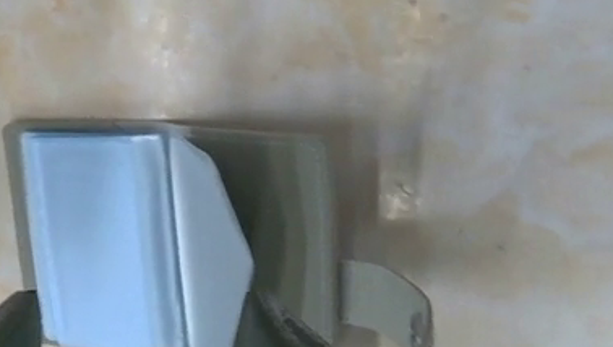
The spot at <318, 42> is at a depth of 9.5 in.
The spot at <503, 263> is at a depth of 9.4 in.
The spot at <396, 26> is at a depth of 9.2 in.
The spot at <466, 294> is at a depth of 9.6 in.
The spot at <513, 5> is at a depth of 8.7 in.
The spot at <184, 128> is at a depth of 10.3 in.
